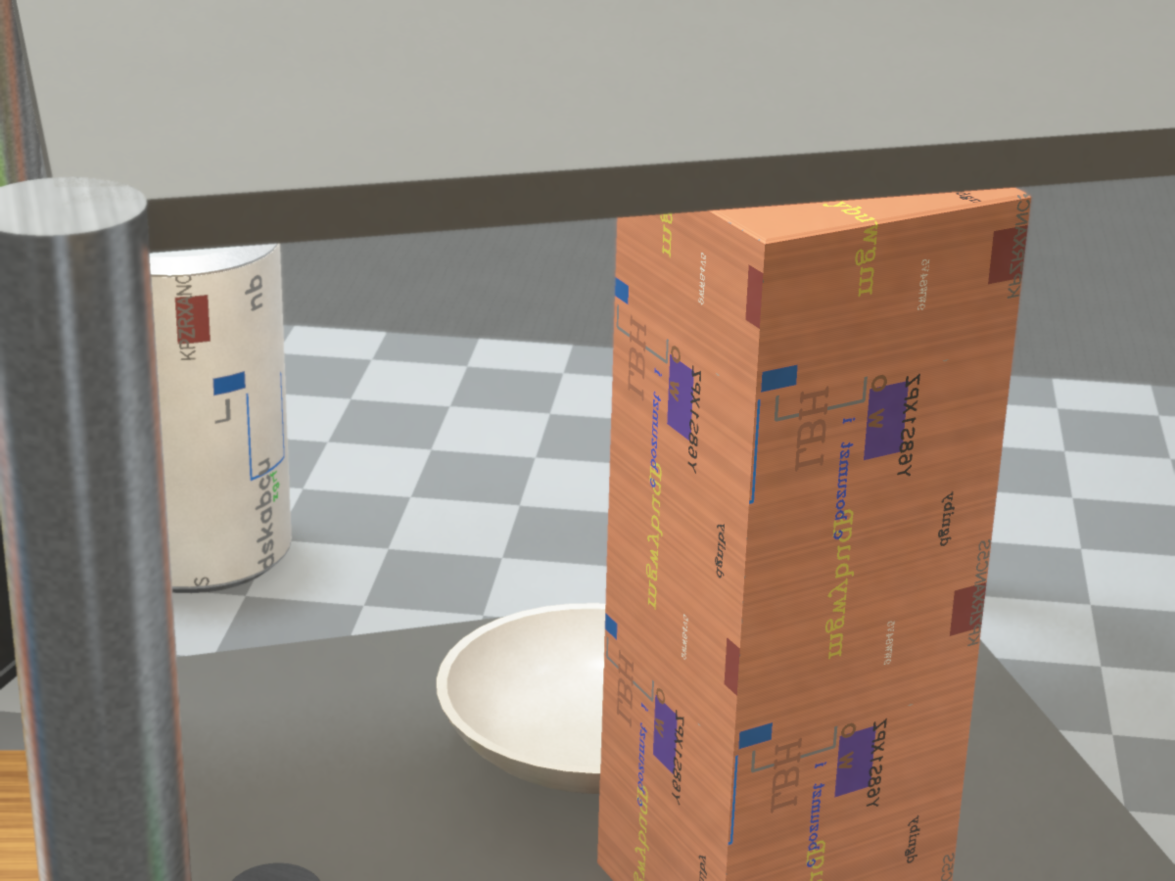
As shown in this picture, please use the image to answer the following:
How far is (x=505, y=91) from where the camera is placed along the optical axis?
0.999ft

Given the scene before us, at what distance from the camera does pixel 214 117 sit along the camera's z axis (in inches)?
11.44

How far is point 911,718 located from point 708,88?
0.901ft

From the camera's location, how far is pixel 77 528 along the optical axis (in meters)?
0.27

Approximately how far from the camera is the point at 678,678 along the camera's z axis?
0.54 meters

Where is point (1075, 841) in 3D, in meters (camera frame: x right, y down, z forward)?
(0.138, 0.113, 0.620)

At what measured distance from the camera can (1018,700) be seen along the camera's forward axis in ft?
2.25

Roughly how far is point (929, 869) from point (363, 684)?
0.648ft

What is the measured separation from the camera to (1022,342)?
9.165 feet

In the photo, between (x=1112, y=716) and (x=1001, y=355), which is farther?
(x=1112, y=716)

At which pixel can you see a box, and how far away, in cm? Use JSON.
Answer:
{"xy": [801, 533], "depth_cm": 50.5}

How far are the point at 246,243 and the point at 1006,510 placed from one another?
1.931 feet

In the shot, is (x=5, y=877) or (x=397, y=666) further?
(x=397, y=666)

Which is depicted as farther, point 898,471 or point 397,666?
point 397,666

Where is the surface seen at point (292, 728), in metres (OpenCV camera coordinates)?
(-0.089, 0.087, 0.662)

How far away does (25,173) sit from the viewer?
0.61 meters

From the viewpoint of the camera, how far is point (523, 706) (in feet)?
2.19

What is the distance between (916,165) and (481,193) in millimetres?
59
